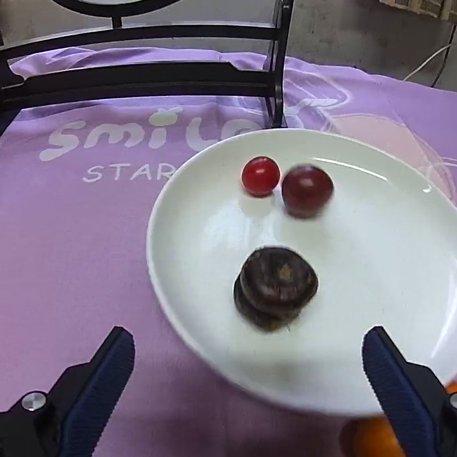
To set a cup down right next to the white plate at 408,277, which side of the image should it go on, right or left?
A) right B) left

A)

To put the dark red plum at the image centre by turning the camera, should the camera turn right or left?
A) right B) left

A)

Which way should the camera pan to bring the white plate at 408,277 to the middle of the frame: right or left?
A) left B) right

B)

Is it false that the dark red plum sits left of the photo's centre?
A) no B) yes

B)

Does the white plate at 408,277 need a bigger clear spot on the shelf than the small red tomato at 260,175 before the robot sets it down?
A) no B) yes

B)

